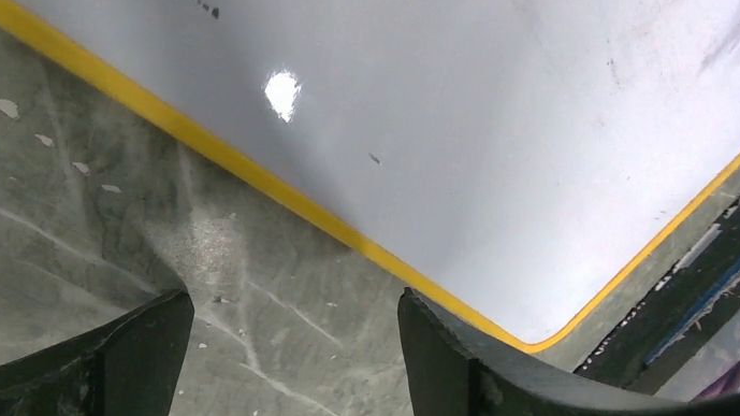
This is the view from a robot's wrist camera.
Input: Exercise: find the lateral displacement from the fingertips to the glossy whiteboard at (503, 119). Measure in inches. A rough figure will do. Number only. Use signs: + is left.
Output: -3
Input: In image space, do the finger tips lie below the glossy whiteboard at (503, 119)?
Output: yes
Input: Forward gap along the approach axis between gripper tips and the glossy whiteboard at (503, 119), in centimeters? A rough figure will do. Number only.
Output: 5
